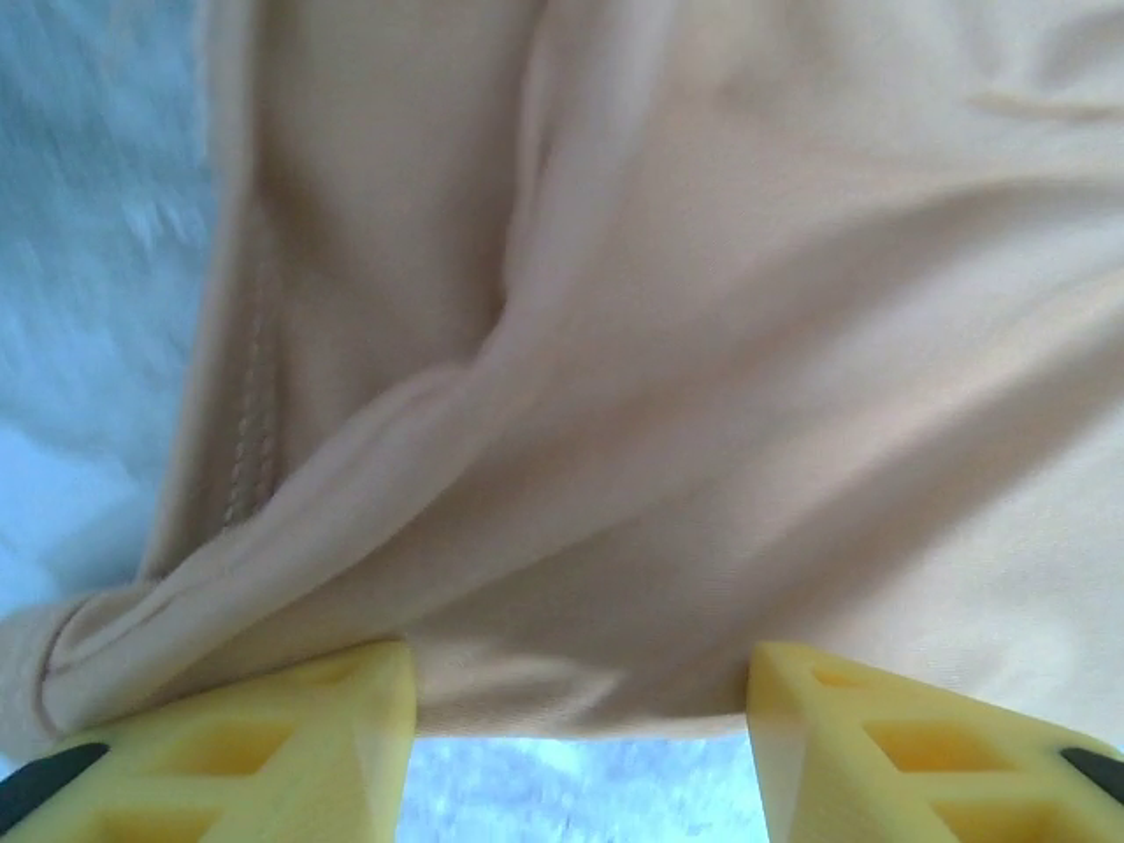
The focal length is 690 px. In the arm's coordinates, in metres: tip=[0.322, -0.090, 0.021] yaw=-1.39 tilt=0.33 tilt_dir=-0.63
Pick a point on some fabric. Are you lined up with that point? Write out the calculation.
Fabric: pixel (650, 338)
Spot straight below the gripper: (579, 680)
Offset right in the image ≈ 0.011 m
Offset up in the image ≈ 0.046 m
Image right, in the arm's axes = (cos(yaw), sin(yaw)) = (cos(-1.39), sin(-1.39)) = (0.180, -0.984)
Image up, in the arm's axes = (-sin(yaw), cos(yaw)) = (0.984, 0.180)
Move = offset right × image right + offset up × image up = 0.011 × (0.180, -0.984) + 0.046 × (0.984, 0.180) = (0.047, -0.003) m
Target = tip + move = (0.322, -0.090) + (0.047, -0.003) = (0.369, -0.093) m
Length of the move = √(0.047² + (-0.003)²) = 0.047 m
Lined up (within 0.02 m)? 0.047 ≥ 0.02, so no
